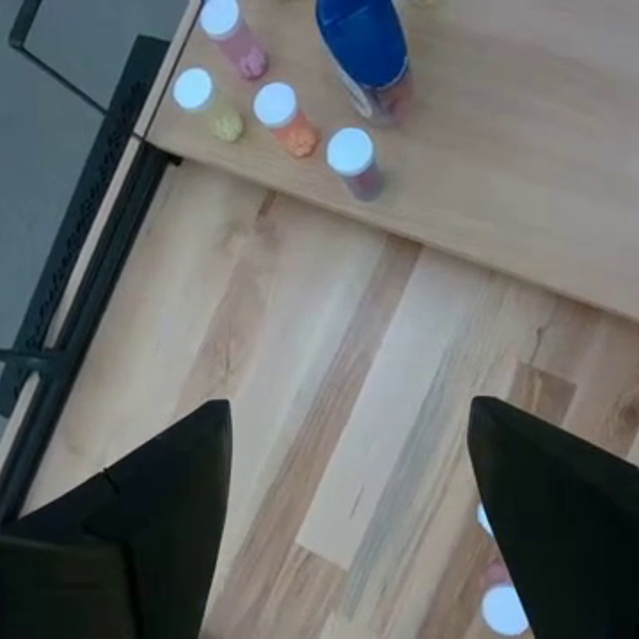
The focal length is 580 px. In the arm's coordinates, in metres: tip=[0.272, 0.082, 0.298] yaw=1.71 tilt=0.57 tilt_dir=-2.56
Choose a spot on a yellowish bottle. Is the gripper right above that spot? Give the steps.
Yellowish bottle: at (197, 98)
Spot straight below the gripper: (429, 420)
Error right in the image ≈ -0.130 m
Error up in the image ≈ 0.200 m
Image right, in the arm's axes = (cos(yaw), sin(yaw)) = (cos(1.71), sin(1.71)) = (-0.139, 0.990)
Image up, in the arm's axes = (-sin(yaw), cos(yaw)) = (-0.990, -0.139)
Move = error right * image right + error up * image up = -0.130 * (-0.139, 0.990) + 0.200 * (-0.990, -0.139) = (-0.180, -0.157) m
Target = tip + move = (0.272, 0.082) + (-0.180, -0.157) = (0.092, -0.075) m
Distance to move = sqrt((-0.180)^2 + (-0.157)^2) = 0.239 m
Lined up (within 0.02 m)? 0.239 >= 0.02, so no
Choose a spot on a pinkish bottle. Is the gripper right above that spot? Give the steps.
Pinkish bottle: at (249, 47)
Spot straight below the gripper: (429, 420)
Error right in the image ≈ -0.107 m
Error up in the image ≈ 0.251 m
Image right, in the arm's axes = (cos(yaw), sin(yaw)) = (cos(1.71), sin(1.71)) = (-0.139, 0.990)
Image up, in the arm's axes = (-sin(yaw), cos(yaw)) = (-0.990, -0.139)
Move = error right * image right + error up * image up = -0.107 * (-0.139, 0.990) + 0.251 * (-0.990, -0.139) = (-0.234, -0.141) m
Target = tip + move = (0.272, 0.082) + (-0.234, -0.141) = (0.038, -0.059) m
Distance to move = sqrt((-0.234)^2 + (-0.141)^2) = 0.273 m
Lined up (within 0.02 m)? 0.273 >= 0.02, so no
